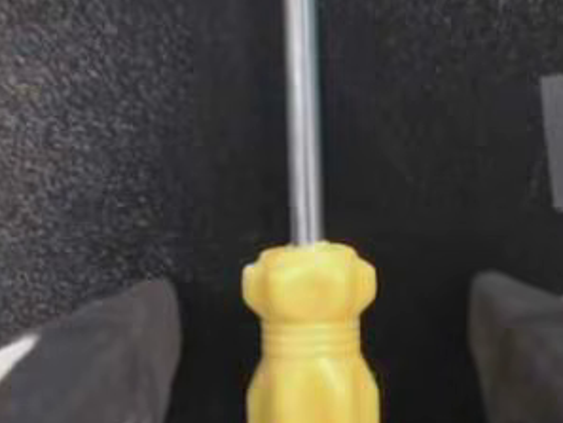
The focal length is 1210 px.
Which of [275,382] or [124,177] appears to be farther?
[124,177]

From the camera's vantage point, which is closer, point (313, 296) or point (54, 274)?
point (313, 296)

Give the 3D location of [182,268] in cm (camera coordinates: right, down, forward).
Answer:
(-1.4, 0.8, 16.6)

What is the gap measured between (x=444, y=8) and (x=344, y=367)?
0.057 m

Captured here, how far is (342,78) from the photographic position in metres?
0.167

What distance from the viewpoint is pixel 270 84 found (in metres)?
0.166

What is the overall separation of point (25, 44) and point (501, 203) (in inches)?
2.69

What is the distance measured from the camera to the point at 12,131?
166mm

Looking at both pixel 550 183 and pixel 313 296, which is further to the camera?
pixel 550 183

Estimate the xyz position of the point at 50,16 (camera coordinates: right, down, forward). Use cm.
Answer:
(-3.1, -2.6, 16.7)

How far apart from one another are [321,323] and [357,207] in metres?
0.034

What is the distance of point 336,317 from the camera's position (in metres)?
0.137

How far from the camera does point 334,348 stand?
0.447ft

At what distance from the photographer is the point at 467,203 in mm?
167

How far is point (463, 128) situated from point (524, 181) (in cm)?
1.1

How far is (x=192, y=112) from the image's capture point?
0.166 meters

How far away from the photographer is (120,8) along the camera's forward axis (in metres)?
0.166

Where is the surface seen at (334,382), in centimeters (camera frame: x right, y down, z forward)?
(0.6, 1.9, 13.5)

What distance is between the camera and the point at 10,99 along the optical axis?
0.166m

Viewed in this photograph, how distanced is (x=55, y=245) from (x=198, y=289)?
0.067 feet

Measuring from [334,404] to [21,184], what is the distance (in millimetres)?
58
